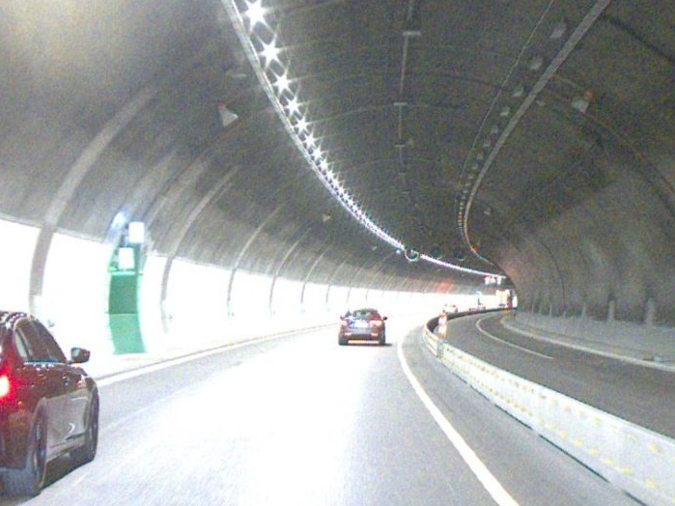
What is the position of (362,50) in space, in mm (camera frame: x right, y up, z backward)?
(656, 5113, -41467)

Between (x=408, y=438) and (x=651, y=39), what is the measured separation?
17.1m

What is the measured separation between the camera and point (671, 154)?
4088 cm

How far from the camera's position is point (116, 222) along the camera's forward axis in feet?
136

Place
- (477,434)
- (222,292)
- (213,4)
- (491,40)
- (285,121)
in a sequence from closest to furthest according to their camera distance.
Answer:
(477,434)
(213,4)
(491,40)
(285,121)
(222,292)

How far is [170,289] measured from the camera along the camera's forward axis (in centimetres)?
5547

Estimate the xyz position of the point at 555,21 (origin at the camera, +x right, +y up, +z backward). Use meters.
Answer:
(4.95, 4.98, -35.39)

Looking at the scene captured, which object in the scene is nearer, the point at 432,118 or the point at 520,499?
the point at 520,499

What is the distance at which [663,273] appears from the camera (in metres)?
51.3

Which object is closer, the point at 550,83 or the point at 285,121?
the point at 550,83

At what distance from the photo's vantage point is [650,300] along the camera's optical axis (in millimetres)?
53642

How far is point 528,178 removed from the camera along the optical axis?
65533 mm

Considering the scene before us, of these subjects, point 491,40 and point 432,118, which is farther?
point 432,118

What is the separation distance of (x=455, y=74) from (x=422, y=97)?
5.93 m

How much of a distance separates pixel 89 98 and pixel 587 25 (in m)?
10.8

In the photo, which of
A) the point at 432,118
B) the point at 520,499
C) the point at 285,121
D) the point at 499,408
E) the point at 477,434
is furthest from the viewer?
the point at 432,118

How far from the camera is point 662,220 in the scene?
48.0 meters

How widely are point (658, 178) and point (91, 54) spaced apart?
2147 cm

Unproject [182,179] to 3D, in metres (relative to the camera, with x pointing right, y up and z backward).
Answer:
(-4.60, 2.09, -46.35)

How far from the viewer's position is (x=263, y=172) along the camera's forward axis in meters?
59.7

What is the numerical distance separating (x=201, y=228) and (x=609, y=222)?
1510 cm

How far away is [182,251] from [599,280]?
20.2 m

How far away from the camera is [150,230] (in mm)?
47405
